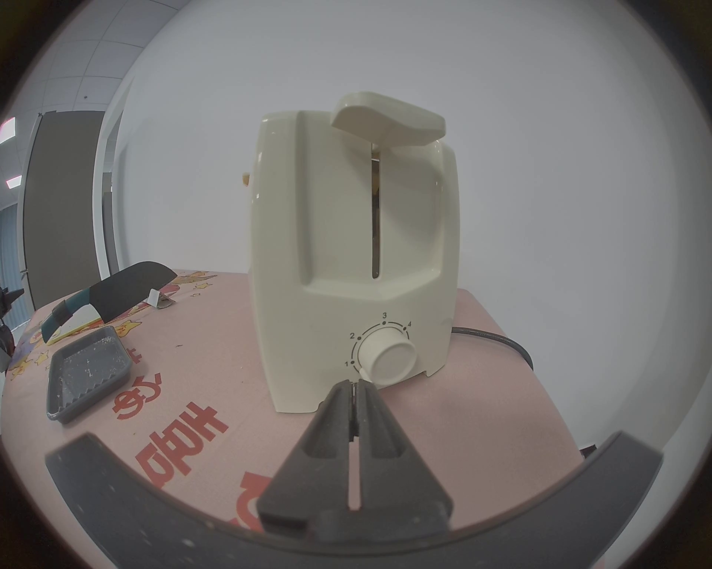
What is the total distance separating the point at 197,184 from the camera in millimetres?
424

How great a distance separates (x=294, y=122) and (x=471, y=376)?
0.191 meters

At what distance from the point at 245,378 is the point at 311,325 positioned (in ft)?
0.302

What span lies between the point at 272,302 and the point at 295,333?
0.71 inches

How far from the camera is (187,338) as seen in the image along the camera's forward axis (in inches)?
6.47

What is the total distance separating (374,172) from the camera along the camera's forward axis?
8.3cm

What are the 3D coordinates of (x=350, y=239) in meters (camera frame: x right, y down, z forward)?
(-0.002, -0.020, 0.085)

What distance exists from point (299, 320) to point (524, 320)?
429mm

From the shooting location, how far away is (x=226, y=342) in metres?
0.167

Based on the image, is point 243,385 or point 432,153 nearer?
point 432,153

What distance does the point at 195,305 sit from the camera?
0.823ft

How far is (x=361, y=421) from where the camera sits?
62mm

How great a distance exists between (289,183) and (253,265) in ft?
0.120

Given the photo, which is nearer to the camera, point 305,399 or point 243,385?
point 305,399

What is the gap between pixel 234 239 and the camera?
434 millimetres

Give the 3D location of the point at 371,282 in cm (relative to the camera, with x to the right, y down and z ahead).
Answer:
(0.8, -0.1, 9.3)

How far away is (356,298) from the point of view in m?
0.089

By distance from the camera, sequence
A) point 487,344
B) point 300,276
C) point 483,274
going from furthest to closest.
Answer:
point 483,274, point 487,344, point 300,276

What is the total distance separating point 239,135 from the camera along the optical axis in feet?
1.160

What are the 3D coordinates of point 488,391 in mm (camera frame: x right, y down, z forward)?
(95, 77, 110)

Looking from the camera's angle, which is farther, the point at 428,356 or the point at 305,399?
the point at 428,356

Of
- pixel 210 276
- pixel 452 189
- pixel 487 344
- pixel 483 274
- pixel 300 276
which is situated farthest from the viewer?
pixel 210 276

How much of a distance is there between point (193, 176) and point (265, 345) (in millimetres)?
661
